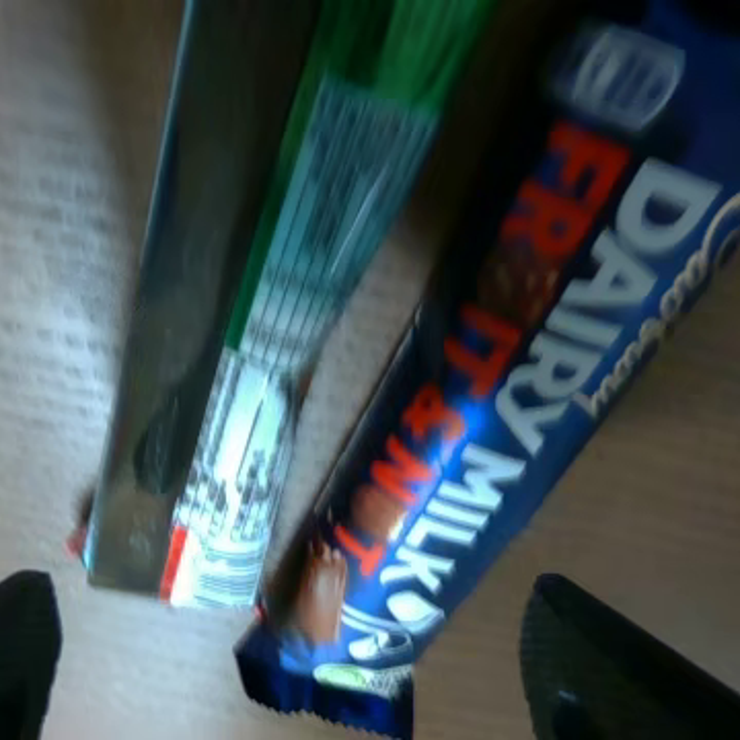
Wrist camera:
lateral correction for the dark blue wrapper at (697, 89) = right
